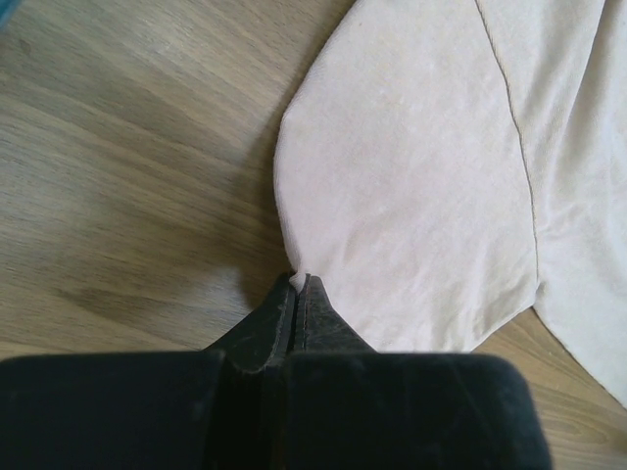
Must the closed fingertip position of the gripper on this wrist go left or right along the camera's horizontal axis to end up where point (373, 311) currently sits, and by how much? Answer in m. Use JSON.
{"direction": "right", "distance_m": 0.036}

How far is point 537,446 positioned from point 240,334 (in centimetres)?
6.8

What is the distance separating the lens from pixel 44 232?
0.128m

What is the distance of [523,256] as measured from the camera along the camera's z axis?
0.761 feet

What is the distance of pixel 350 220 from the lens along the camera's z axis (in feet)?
0.572

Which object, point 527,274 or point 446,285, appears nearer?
point 446,285

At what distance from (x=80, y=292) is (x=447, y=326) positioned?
0.609 feet

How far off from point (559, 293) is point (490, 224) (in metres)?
0.099

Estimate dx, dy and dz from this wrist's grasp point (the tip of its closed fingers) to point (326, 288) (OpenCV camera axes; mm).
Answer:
(11, 6, 31)

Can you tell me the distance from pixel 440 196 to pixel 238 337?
141 millimetres

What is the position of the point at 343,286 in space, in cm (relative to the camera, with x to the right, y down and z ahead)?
(1.3, 2.2, 18.5)

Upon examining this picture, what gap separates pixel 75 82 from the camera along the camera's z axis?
118 mm

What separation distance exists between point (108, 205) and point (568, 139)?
23.5cm

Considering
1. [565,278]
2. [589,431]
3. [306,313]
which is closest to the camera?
[306,313]

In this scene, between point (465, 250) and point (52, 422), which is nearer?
point (52, 422)

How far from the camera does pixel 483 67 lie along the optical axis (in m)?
0.177

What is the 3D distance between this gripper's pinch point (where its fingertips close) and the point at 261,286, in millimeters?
27

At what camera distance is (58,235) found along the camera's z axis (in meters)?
0.130

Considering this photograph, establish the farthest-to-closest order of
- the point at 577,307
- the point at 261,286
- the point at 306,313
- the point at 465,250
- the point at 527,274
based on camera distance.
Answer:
the point at 577,307 → the point at 527,274 → the point at 465,250 → the point at 261,286 → the point at 306,313

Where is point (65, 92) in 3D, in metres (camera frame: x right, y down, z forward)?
(-0.078, -0.046, 0.118)

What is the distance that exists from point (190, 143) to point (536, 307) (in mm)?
242

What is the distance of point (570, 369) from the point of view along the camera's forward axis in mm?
310

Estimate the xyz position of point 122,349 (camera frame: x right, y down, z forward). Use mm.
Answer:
(-77, 43, 152)

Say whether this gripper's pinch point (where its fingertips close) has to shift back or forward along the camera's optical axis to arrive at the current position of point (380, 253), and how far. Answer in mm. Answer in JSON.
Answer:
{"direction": "forward", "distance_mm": 39}

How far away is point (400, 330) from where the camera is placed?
21.0 cm

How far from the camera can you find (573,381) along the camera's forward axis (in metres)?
0.319

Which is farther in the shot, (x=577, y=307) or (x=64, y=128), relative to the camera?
(x=577, y=307)
